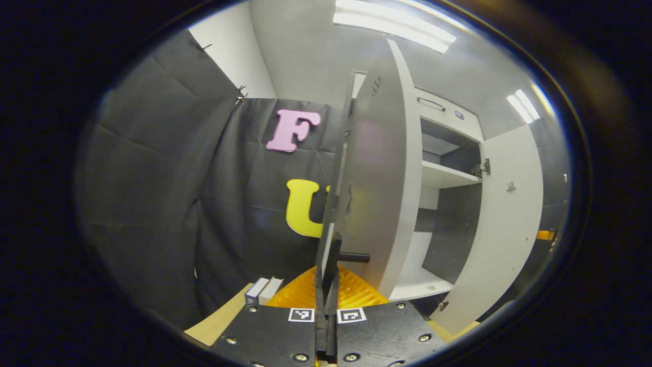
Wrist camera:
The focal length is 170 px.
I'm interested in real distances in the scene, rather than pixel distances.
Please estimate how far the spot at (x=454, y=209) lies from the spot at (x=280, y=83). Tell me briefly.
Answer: That's roughly 299.0cm.
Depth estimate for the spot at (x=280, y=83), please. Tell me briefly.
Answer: Estimated at 220.8cm.
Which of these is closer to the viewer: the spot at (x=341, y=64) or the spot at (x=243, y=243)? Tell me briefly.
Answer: The spot at (x=243, y=243) is in front.
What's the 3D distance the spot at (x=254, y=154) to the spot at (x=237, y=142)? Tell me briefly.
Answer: Roughly 14.4cm in a straight line.
